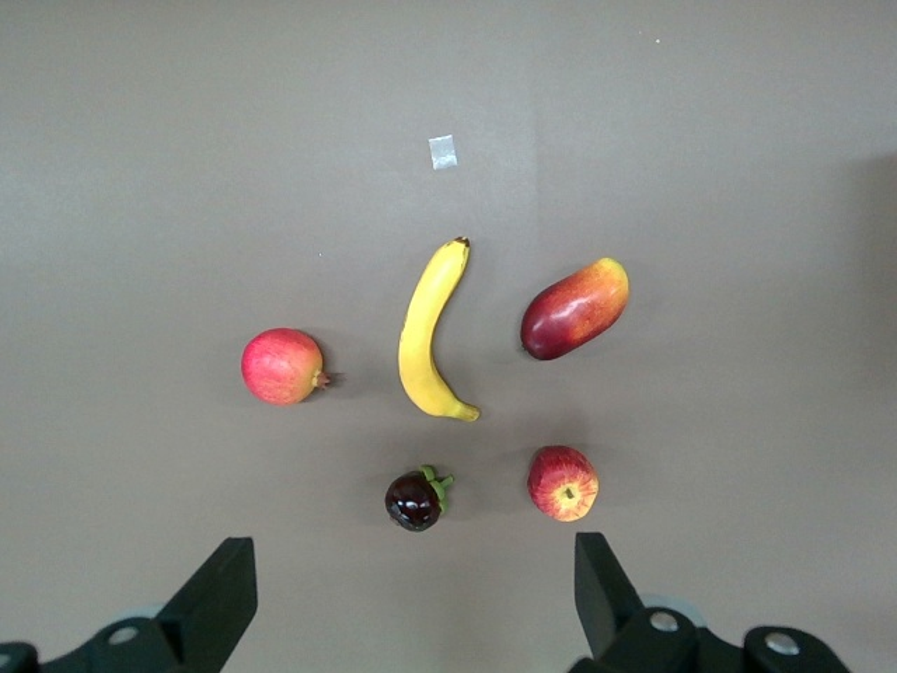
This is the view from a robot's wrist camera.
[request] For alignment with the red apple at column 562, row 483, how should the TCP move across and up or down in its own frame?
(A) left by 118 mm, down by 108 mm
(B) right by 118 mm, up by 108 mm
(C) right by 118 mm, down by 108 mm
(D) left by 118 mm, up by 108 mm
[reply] (C)
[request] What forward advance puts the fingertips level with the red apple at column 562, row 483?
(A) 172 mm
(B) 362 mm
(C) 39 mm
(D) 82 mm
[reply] (B)
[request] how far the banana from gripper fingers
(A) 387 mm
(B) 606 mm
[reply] (A)
